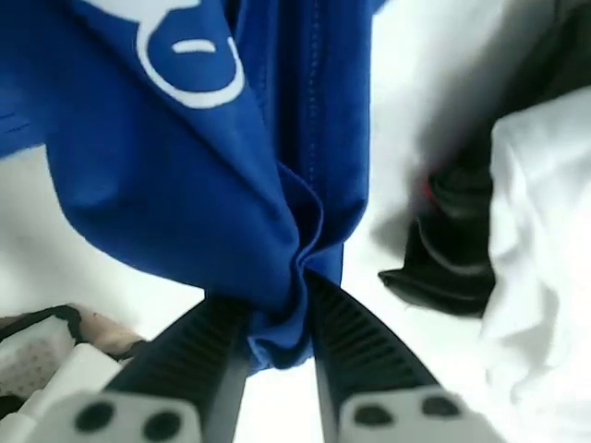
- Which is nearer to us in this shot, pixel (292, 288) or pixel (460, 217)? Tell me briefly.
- It's pixel (292, 288).
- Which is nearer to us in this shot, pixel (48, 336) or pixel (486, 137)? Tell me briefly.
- It's pixel (486, 137).
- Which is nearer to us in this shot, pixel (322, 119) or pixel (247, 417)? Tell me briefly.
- It's pixel (322, 119).
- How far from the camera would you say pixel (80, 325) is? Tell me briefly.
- About 25.5 centimeters from the camera.
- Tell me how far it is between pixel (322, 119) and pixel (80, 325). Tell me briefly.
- Straight line: 20.5 centimeters.
